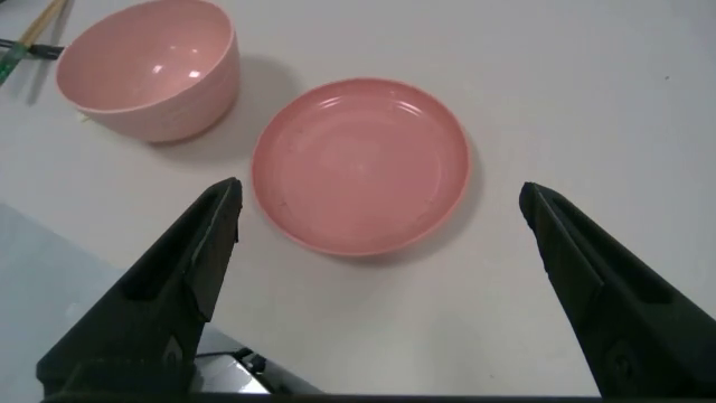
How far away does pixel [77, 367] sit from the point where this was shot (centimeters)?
Roughly 6.1 centimeters from the viewpoint.

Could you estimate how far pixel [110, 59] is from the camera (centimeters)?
33.9 centimeters.

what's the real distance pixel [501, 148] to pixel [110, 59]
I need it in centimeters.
Approximately 36.7 centimeters.

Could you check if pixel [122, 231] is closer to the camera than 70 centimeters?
Yes.

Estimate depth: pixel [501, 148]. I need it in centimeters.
Maybe 32.7 centimeters.

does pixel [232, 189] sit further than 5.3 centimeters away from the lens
Yes.

